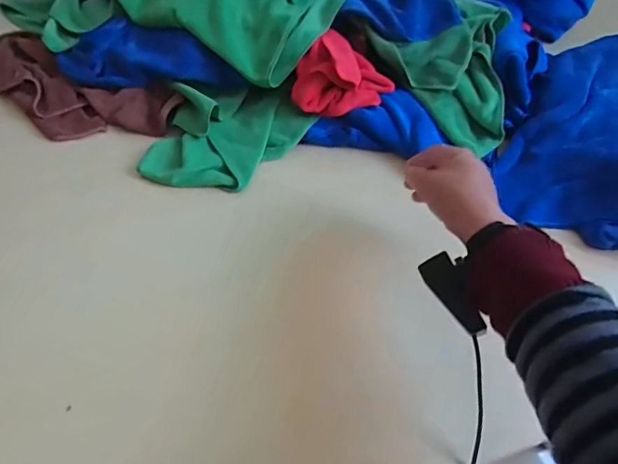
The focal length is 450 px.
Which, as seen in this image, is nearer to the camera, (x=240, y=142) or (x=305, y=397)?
(x=305, y=397)

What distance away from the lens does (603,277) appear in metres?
0.52

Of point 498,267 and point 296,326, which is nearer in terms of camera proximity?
point 498,267

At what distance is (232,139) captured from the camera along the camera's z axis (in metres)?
0.60

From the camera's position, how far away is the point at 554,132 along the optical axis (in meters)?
0.60

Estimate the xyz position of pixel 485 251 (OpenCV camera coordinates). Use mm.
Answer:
(135, 15, 345)

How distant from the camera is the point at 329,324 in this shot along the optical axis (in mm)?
466

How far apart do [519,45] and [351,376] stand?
1.690 feet

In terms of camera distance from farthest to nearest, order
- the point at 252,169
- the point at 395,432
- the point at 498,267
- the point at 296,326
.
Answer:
the point at 252,169 > the point at 296,326 > the point at 395,432 > the point at 498,267

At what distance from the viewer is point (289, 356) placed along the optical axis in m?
0.46

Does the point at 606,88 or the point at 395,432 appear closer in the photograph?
the point at 395,432

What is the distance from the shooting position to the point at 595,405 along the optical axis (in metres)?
0.24

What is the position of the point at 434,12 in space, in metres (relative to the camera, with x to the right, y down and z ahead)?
(0.178, -0.312, 0.641)

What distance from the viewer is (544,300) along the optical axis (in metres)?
0.29

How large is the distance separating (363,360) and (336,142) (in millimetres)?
298

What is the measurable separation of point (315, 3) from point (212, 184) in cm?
33.5

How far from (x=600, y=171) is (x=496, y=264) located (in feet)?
1.01

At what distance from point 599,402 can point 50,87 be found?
738 mm

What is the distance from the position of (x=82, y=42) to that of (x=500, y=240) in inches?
25.67

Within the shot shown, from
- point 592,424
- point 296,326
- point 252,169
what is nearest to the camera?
point 592,424

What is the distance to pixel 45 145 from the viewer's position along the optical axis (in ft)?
2.06

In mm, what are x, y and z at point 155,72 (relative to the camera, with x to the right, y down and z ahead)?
(-218, -227, 643)

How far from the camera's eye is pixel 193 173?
555 mm
